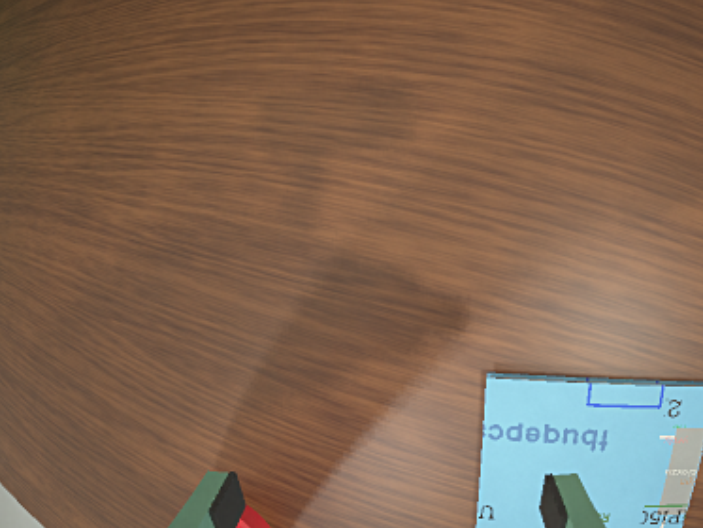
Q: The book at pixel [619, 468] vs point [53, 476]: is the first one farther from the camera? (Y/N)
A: N
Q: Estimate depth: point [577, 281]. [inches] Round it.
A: 8
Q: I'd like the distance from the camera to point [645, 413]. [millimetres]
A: 191
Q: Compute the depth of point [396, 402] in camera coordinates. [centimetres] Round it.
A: 25
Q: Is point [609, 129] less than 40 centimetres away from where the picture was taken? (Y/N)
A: Y
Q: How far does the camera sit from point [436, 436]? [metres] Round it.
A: 0.25
